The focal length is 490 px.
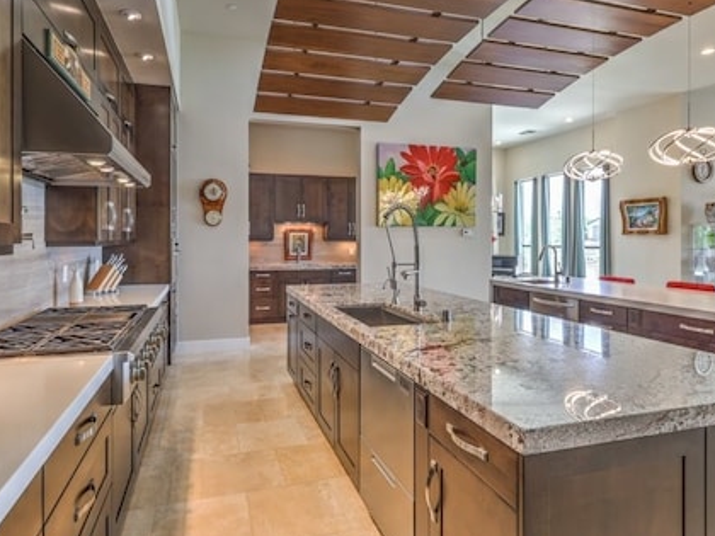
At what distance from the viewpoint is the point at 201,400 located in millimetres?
4006

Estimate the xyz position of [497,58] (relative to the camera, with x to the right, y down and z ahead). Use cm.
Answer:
(127, -192, 445)

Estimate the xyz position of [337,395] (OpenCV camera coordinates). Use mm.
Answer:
(-121, 720, 2825)

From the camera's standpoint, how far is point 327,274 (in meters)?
7.49

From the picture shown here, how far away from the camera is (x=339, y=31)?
3.86m

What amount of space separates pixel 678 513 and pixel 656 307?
2457mm

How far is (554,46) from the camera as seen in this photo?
423 cm

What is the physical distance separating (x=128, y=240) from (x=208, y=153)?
1693 millimetres

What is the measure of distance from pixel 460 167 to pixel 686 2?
10.9 feet

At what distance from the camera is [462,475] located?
59.0 inches

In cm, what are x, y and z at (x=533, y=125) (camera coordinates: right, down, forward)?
(311, -256, 876)

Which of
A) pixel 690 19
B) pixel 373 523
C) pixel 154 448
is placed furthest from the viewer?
pixel 690 19

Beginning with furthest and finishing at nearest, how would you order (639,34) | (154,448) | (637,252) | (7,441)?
(637,252), (639,34), (154,448), (7,441)

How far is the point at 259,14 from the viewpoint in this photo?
4.79 meters

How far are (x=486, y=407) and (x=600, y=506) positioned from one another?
14.2 inches

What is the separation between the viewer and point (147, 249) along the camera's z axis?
4614 millimetres

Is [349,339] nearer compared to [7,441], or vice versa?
[7,441]

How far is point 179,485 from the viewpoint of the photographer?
2.71m

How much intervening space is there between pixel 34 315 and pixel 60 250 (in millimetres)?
730

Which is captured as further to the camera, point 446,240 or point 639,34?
point 446,240

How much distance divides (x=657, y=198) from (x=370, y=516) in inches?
279

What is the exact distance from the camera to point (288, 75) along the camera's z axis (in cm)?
466

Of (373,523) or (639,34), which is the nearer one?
(373,523)
